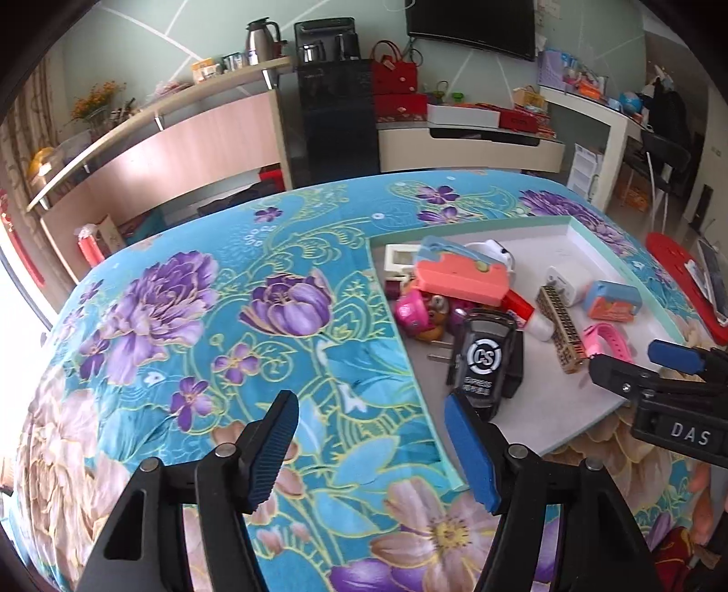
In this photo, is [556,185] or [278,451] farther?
[556,185]

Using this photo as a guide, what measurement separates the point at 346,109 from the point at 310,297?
112.2 cm

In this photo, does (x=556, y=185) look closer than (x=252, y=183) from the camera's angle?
Yes

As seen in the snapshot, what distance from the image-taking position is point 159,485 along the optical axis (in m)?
0.05

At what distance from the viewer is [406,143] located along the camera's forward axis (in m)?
1.15

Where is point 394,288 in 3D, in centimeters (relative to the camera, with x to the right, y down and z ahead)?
(2.1, -2.8, 23.7)

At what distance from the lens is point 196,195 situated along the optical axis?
1.31 meters

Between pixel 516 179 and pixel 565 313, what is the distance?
35.6cm

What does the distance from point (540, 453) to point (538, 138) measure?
186.5 cm

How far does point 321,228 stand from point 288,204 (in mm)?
93

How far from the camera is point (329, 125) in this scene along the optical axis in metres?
0.99

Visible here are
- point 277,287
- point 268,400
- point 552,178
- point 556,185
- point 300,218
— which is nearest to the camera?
point 268,400

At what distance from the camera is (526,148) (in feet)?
4.11

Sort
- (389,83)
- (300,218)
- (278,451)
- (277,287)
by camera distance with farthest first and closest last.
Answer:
(389,83) → (300,218) → (277,287) → (278,451)

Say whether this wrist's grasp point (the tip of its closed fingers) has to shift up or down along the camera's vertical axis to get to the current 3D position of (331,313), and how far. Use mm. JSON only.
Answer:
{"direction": "up", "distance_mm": 41}

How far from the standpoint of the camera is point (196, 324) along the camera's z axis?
242 mm

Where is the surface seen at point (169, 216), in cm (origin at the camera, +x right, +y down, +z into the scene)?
(-125.3, -65.2, 133.2)

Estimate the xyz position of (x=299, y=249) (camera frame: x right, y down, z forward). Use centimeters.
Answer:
(-8.1, -8.2, 30.6)

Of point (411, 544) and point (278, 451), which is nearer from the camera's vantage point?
point (278, 451)

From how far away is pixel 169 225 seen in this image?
53.41 inches

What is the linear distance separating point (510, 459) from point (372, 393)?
0.13 m

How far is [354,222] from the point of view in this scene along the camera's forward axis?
33.4 centimetres

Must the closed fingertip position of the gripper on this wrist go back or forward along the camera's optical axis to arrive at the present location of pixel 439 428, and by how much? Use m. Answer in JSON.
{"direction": "forward", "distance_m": 0.037}

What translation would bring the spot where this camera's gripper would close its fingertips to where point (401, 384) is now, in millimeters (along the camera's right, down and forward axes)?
(23, 10, 63)

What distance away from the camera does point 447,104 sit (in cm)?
119.4

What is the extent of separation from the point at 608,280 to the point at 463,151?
51.76 inches

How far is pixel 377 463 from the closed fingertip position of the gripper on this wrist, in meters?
0.06
